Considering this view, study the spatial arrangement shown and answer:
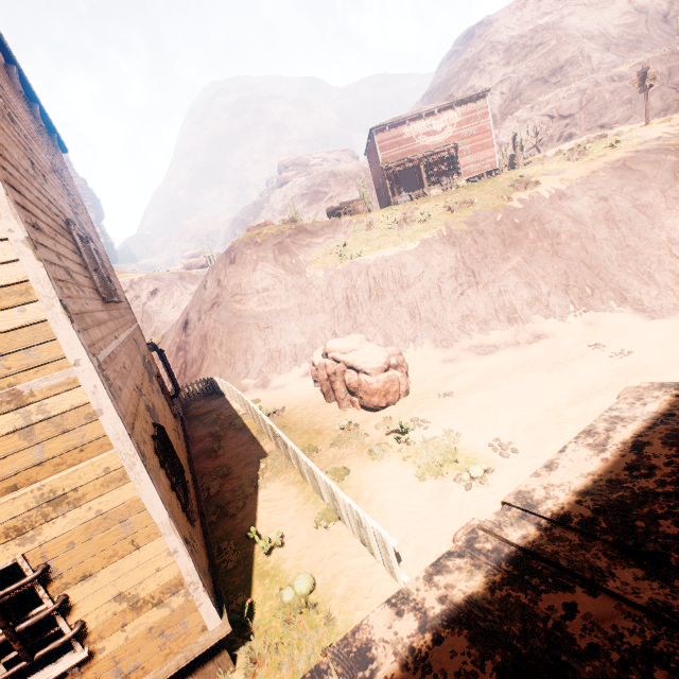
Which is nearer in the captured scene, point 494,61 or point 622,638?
point 622,638

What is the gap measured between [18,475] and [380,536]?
4863mm

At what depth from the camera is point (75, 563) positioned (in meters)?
3.93

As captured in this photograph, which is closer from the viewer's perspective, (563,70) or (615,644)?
(615,644)

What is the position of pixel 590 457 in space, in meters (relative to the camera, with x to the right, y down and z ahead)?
(1.57, 0.74, 2.13)

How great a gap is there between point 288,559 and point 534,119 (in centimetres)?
5249

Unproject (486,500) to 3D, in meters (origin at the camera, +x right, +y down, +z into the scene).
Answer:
(2.89, 3.16, 6.68)

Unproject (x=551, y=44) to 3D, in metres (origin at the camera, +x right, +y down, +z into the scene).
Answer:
(29.61, -41.34, 47.50)

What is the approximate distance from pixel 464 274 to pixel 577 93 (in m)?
38.5

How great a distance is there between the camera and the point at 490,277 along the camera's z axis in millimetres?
15617

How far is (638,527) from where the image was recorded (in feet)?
5.07

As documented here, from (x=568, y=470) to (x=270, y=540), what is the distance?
6990 millimetres

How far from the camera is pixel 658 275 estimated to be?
13422 mm

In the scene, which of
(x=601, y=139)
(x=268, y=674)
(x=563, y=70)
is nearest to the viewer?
(x=268, y=674)

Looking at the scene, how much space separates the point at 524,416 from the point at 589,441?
7.43 m

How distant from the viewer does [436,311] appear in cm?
1614

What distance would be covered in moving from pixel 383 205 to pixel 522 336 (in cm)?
2606

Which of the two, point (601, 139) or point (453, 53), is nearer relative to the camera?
point (601, 139)

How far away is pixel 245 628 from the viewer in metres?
5.66

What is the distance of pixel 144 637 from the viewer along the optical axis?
14.3 ft

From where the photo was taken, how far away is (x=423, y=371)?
44.0ft

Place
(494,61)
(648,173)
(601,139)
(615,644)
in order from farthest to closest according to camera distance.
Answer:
1. (494,61)
2. (601,139)
3. (648,173)
4. (615,644)

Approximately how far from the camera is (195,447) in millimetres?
12883
